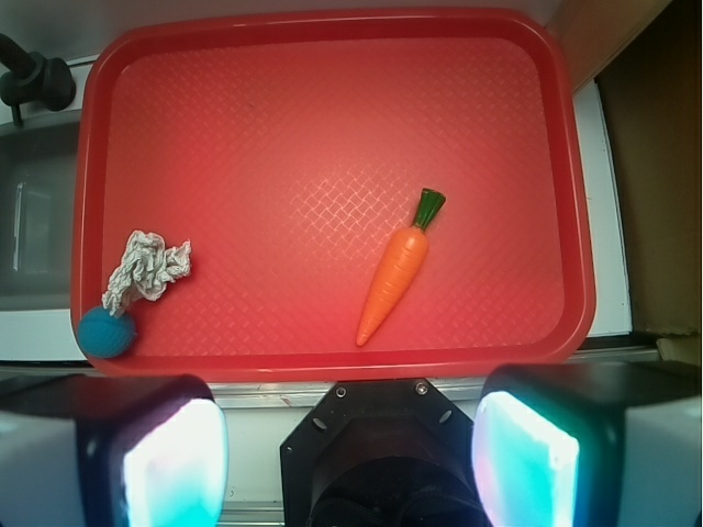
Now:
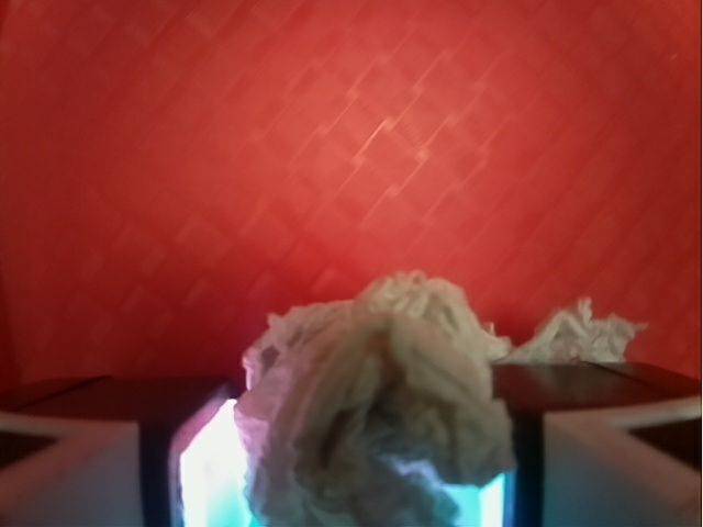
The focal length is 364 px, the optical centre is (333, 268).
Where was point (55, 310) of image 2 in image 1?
[84, 258]
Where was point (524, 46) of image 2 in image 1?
[193, 202]
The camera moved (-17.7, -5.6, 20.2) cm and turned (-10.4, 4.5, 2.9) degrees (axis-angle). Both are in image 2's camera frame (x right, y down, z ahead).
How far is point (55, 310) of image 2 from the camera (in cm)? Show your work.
In image 1: (84, 258)
Lens distortion: too large to triangulate
Depth by eye ≈ 6.3 cm
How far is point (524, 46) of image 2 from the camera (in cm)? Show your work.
In image 1: (193, 202)
Lens distortion: too large to triangulate
Depth by eye ≈ 6.6 cm
